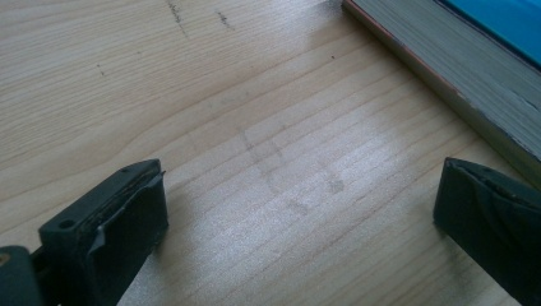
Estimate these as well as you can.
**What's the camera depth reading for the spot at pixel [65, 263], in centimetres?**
5.4 cm

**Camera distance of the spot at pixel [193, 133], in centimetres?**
11.2 cm

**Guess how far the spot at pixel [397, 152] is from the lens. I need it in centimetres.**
10.7 cm

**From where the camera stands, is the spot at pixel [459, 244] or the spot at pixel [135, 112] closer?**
the spot at pixel [459, 244]

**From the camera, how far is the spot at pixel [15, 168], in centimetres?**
10.6 cm

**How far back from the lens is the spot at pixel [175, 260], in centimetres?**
9.1 cm

